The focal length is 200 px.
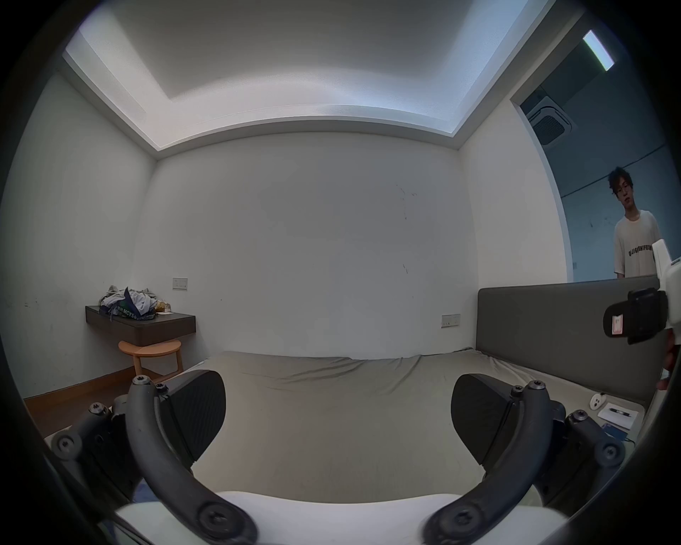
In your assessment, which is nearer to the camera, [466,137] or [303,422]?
[303,422]

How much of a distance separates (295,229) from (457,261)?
1287mm

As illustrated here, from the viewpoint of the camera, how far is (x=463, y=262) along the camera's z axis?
1.462 meters

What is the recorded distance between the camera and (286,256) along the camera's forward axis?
1.398 m

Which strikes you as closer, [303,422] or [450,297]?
[303,422]

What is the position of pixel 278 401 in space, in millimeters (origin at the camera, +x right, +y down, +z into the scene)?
(-269, 552, 732)

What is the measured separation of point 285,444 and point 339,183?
1600 millimetres

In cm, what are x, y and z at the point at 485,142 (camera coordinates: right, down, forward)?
(121.1, -110.5, 116.9)

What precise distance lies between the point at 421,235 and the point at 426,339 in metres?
0.797

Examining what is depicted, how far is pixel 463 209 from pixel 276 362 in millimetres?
1913

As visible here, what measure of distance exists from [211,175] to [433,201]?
1943 mm

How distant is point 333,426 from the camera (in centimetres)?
58.7

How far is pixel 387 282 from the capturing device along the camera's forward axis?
1.418 meters

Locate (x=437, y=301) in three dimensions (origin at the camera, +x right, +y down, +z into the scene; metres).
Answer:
(0.736, 0.214, 1.423)

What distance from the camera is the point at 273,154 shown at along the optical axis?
1.465 m

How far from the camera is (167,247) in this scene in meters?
1.352

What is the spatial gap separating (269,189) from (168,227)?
102.9cm

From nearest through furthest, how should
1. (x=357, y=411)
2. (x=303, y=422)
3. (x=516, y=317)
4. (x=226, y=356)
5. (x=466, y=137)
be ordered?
1. (x=303, y=422)
2. (x=357, y=411)
3. (x=516, y=317)
4. (x=226, y=356)
5. (x=466, y=137)

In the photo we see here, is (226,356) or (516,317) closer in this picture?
(516,317)

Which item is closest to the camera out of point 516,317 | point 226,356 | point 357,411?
point 357,411

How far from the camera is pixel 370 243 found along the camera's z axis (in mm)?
1438

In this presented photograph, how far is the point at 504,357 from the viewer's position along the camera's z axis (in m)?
0.998

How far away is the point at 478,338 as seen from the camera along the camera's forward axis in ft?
4.376
